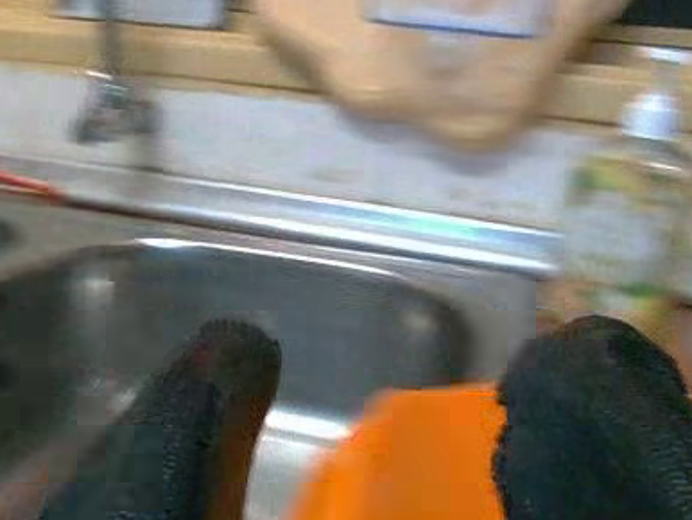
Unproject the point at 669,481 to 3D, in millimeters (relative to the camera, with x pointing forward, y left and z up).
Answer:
(64, -29, -20)

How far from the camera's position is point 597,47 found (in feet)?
1.918

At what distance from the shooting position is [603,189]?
1.496 ft

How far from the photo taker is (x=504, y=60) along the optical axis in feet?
1.813

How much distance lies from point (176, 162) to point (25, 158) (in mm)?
168

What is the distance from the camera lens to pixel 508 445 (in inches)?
3.46

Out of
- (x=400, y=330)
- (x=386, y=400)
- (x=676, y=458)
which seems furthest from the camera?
(x=400, y=330)

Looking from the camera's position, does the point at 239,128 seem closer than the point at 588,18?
No

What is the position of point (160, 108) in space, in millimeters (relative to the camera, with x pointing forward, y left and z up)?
(669, 173, 141)

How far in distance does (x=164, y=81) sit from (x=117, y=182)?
0.104m

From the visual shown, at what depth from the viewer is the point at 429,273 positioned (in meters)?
0.556

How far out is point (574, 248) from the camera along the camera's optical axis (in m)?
0.479

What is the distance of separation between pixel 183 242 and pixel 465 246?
23.1 centimetres

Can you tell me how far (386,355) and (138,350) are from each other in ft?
0.692

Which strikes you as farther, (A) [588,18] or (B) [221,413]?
(A) [588,18]

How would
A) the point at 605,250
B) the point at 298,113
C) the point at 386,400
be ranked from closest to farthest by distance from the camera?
the point at 386,400 < the point at 605,250 < the point at 298,113

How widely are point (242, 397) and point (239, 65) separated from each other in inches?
23.59

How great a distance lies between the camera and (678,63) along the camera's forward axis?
42.3 centimetres

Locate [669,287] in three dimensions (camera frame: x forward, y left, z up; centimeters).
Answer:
(46.0, -20.6, -1.8)

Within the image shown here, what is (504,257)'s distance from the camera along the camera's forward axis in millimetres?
580

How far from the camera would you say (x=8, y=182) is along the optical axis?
0.701 m

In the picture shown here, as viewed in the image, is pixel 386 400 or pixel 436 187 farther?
pixel 436 187

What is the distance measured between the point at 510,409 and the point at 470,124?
50.6 cm
